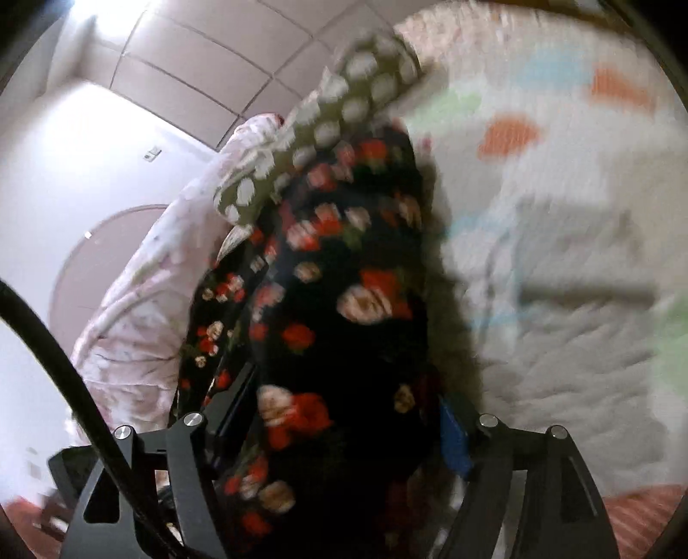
Operator: the depth at the surface at (481, 258)? Give it in millimeters. Return JSON.
Robot: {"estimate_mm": 128}
Operator: the depth at the surface at (536, 166)? Give it in millimeters. Return JSON.
Robot: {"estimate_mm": 114}
Operator: the depth at the surface at (455, 168)? Give it in millimeters. Return JSON.
Robot: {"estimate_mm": 166}
Operator: the depth at the surface at (234, 109)? Give it in millimeters. Return JSON.
Robot: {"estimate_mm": 1559}
Operator: the depth at the surface at (535, 151)? Give it in millimeters. Return JSON.
Robot: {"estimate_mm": 117}
Operator: the depth at the surface at (191, 124)? Give it in millimeters. Return JSON.
Robot: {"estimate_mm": 1611}
Operator: Distance between the surface at (480, 253) and the surface at (481, 258) please
Give it in millimeters. Return JSON.
Robot: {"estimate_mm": 3}
Operator: Camera-to-surface at (480, 253) range? Give it in millimeters. Return JSON.
Robot: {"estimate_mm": 130}
